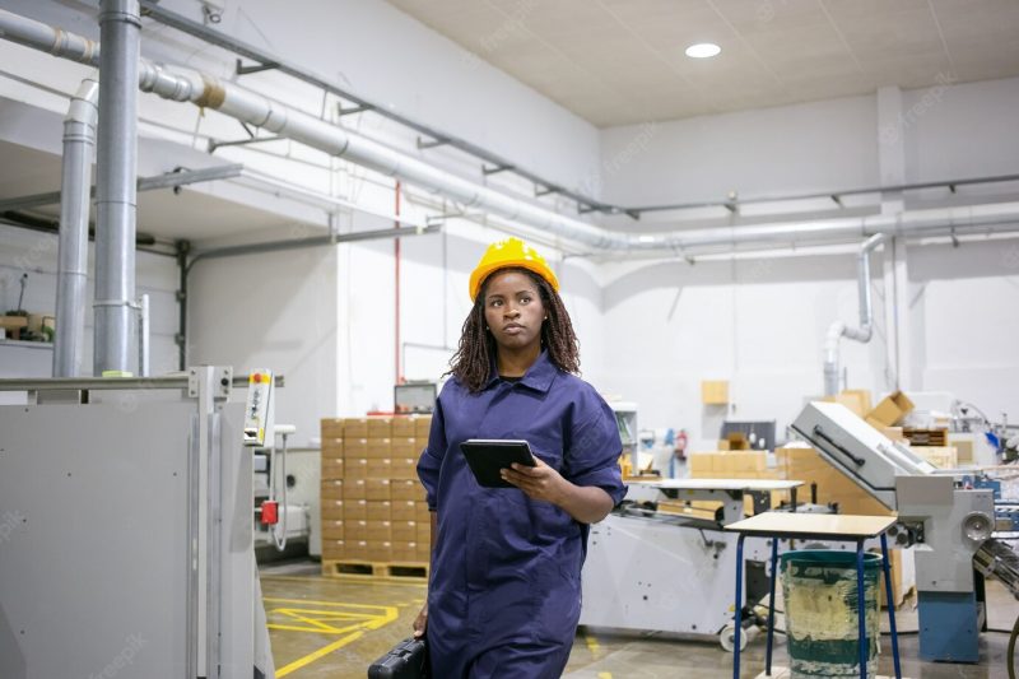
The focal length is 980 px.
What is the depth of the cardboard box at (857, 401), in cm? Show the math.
Edges: (837, 401), (872, 401)
Physical size ≈ 35.1 cm
Apparent size = 872 - 837 = 35 px
Distance from the camera = focal length × physical size / apparent size = 980 × 35.1 / 35 = 982.8 cm
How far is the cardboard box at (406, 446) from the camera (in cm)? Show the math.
Edges: (390, 444), (425, 446)
Physical size ≈ 28.2 cm
Apparent size = √((425 - 390)² + (446 - 444)²) = 35 px
Distance from the camera = focal length × physical size / apparent size = 980 × 28.2 / 35 = 789.6 cm
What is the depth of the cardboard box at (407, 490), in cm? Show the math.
Edges: (390, 491), (424, 492)
Physical size ≈ 27.4 cm
Apparent size = √((424 - 390)² + (492 - 491)²) = 34 px
Distance from the camera = focal length × physical size / apparent size = 980 × 27.4 / 34 = 789.8 cm
